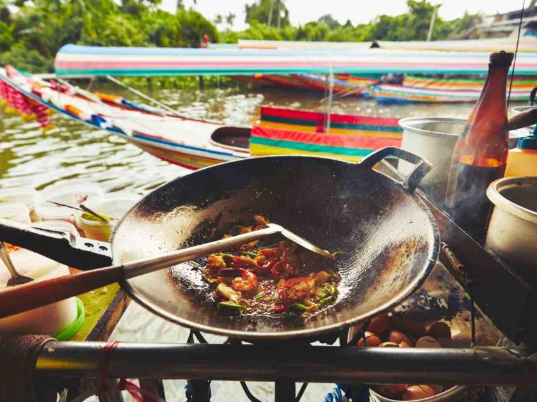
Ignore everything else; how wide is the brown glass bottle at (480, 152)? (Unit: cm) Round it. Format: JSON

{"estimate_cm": 8}

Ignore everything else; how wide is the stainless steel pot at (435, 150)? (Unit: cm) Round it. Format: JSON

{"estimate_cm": 19}

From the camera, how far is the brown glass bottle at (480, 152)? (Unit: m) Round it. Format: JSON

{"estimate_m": 0.57}

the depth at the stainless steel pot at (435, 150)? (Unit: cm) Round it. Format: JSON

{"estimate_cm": 64}

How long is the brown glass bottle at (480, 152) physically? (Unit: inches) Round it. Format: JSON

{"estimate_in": 11}

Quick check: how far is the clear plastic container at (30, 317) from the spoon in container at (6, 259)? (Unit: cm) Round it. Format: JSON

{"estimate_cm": 8}

